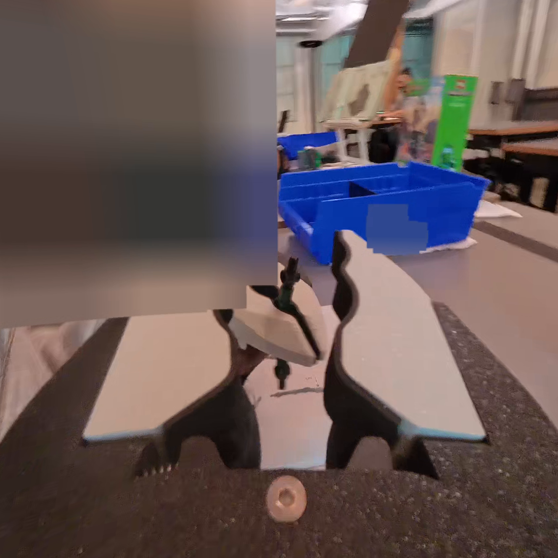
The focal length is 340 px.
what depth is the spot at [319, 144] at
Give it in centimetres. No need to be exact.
Roughly 161 cm.

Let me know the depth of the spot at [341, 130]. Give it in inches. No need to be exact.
Roughly 47 in.

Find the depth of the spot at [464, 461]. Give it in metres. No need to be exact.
Roughly 0.06 m.

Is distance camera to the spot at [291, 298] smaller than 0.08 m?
No.

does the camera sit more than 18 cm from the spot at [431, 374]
No.

